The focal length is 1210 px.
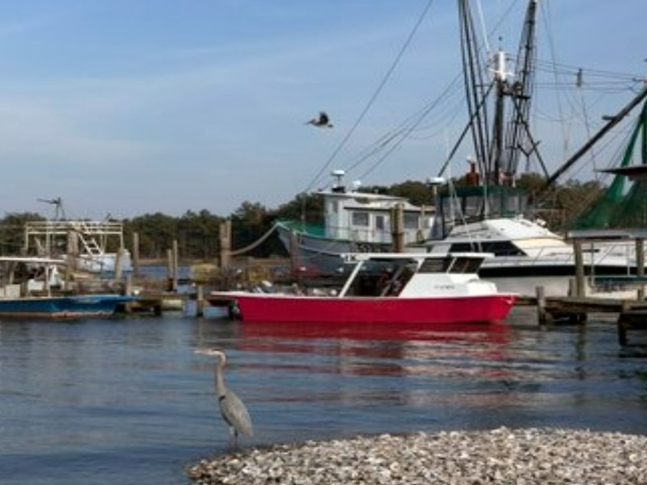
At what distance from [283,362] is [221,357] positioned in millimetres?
11610

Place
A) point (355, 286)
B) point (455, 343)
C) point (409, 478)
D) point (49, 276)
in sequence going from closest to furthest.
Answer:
point (409, 478) → point (455, 343) → point (355, 286) → point (49, 276)

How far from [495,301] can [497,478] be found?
27.7 metres

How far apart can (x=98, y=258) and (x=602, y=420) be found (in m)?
52.4

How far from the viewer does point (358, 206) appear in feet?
188

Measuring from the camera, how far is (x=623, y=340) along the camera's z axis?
105 feet

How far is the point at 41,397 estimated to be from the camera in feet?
75.2

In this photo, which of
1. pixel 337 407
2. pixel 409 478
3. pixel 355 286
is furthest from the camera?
pixel 355 286

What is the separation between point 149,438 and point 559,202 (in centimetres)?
6470

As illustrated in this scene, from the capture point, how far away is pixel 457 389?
23.5 metres

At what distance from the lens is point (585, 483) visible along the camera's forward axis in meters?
12.5

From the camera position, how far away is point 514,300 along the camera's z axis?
44.4 meters

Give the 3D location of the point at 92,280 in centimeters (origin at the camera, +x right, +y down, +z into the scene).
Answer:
(-1064, 177, 5511)

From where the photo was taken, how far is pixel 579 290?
42088 mm

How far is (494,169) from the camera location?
53.6 meters

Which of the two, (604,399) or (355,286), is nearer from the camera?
(604,399)

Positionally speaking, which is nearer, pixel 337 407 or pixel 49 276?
pixel 337 407

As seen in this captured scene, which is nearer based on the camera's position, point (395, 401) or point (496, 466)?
point (496, 466)

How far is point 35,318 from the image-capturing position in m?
45.8

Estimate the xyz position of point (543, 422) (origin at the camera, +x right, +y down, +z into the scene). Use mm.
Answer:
(3327, 2746, 18727)

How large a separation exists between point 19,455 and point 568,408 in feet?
30.4

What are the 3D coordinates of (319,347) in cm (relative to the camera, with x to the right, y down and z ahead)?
(-11, 289, 3328)

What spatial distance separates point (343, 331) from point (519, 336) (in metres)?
5.58
